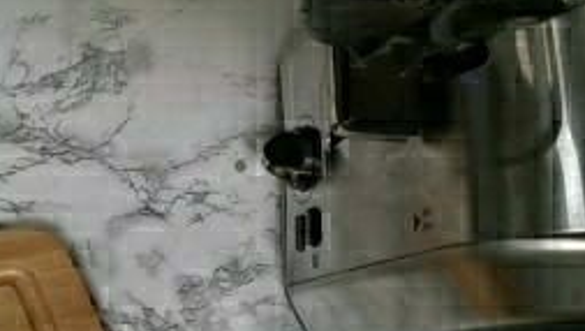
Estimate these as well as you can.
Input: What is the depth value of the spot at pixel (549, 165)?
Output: Approximately 0.197 m.
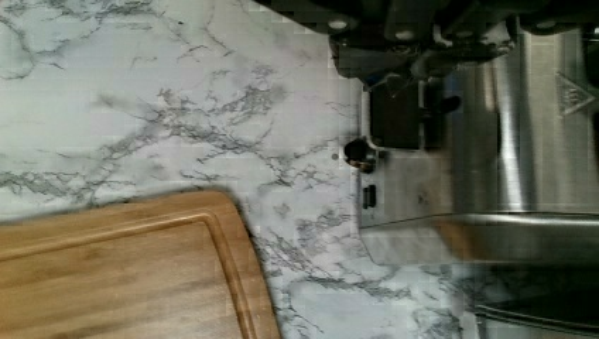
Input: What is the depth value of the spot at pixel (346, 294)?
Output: Approximately 0.351 m.
